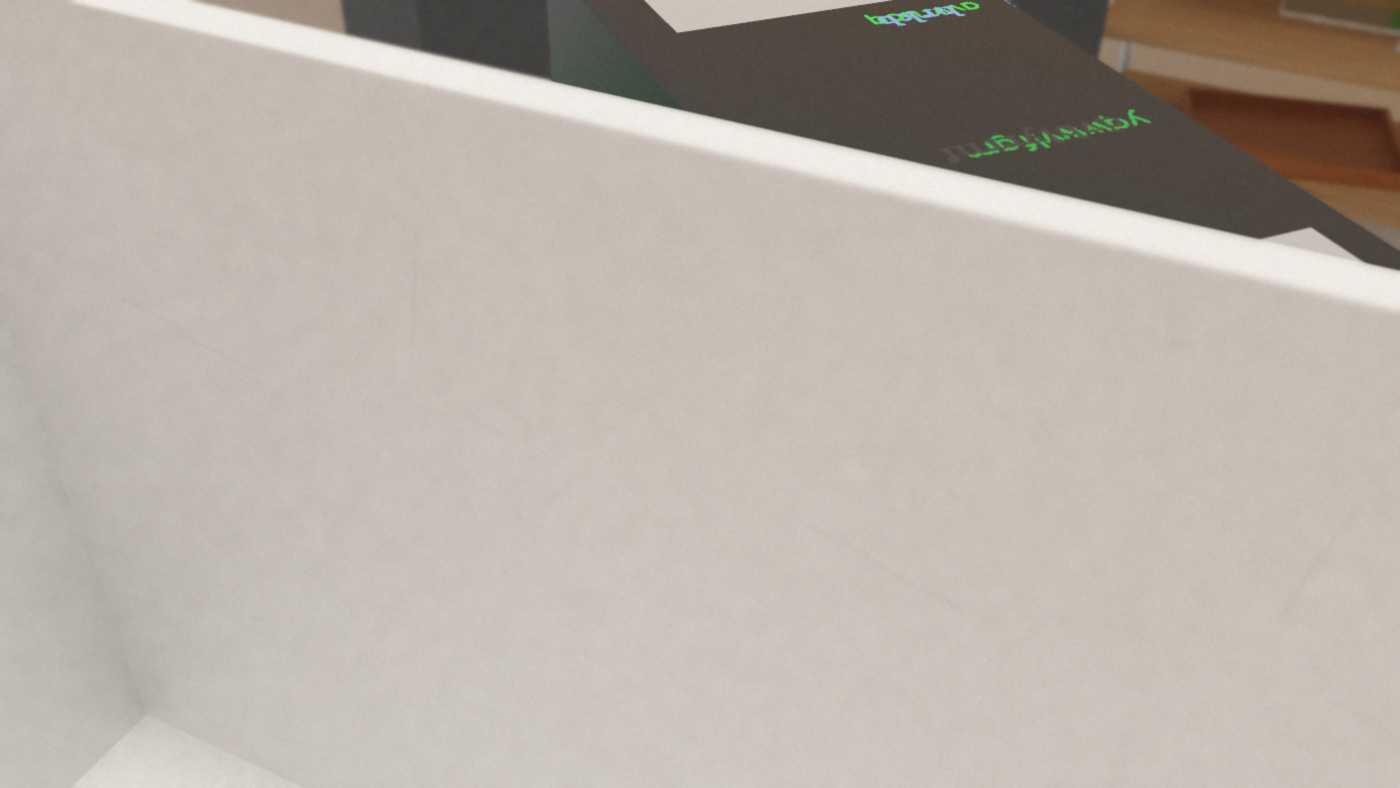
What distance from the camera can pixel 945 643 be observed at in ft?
0.40

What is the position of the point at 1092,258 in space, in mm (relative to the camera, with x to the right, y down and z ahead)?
(27, -9, 95)

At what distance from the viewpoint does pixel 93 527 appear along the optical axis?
182mm

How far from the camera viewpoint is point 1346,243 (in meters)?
0.19

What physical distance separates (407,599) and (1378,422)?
106mm

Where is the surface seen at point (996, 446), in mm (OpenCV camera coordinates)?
(24, 4, 108)

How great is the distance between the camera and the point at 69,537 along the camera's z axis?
18.3cm

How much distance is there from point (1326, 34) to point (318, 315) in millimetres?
1859

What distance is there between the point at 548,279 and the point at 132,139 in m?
0.05

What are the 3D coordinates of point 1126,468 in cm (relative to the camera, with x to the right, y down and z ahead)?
(3.2, 0.6, 10.3)

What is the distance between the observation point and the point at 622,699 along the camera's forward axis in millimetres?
149

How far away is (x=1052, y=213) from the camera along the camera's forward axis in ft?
0.32

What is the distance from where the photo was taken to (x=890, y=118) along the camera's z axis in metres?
0.22

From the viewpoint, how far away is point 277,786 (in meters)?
0.20

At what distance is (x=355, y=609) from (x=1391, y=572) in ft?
0.37

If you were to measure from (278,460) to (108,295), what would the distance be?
1.02 inches

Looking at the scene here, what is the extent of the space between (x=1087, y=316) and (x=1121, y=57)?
2111mm

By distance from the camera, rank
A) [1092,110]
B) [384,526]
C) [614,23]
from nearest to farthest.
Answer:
1. [384,526]
2. [1092,110]
3. [614,23]

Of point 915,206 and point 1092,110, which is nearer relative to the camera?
point 915,206

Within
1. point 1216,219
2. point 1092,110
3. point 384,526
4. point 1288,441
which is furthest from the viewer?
point 1092,110

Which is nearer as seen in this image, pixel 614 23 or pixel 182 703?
pixel 182 703

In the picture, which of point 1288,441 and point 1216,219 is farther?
point 1216,219

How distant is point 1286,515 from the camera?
0.10m
